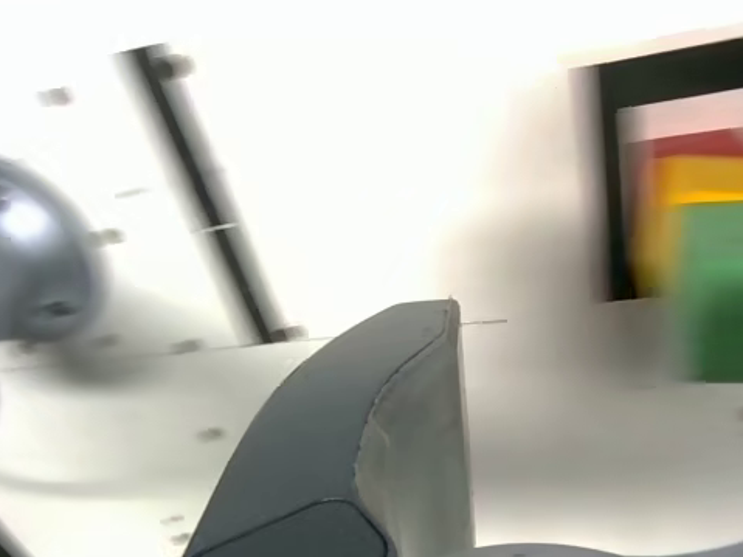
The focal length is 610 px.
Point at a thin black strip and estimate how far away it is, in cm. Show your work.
Location: (172, 117)
Endpoints: (142, 47), (269, 342)
Apparent span = sqrt((269 - 142)^2 + (342 - 47)^2) = 321 px
Physical span: about 14.8 cm
Depth = focal length * physical span / apparent span = 610 * 14.8 / 321 = 28.1 cm
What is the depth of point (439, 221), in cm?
28.1
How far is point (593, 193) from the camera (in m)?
0.265
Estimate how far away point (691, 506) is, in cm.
36.3
